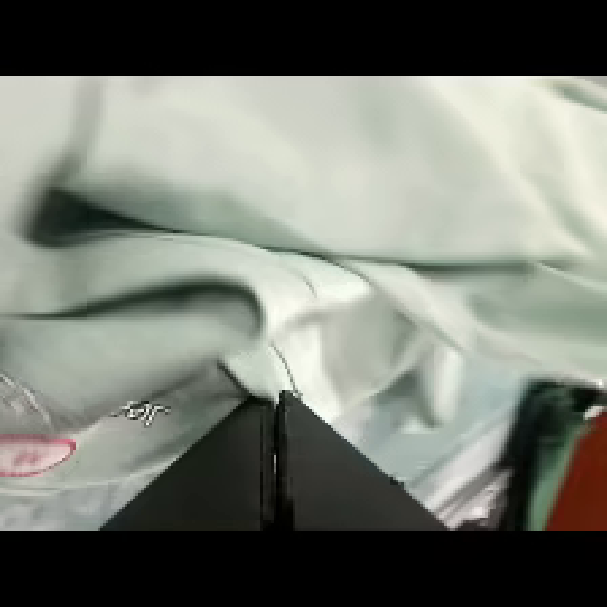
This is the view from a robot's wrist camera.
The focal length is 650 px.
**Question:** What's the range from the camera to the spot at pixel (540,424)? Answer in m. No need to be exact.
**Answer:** 0.65 m

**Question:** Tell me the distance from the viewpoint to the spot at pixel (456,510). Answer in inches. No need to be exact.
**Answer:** 22 in

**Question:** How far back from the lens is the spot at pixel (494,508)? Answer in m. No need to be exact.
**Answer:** 0.65 m

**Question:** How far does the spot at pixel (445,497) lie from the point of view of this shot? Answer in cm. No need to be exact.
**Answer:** 53 cm

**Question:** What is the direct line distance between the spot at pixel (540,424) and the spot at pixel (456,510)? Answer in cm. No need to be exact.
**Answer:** 15 cm

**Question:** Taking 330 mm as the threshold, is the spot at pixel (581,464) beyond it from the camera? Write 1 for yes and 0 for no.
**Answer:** 1

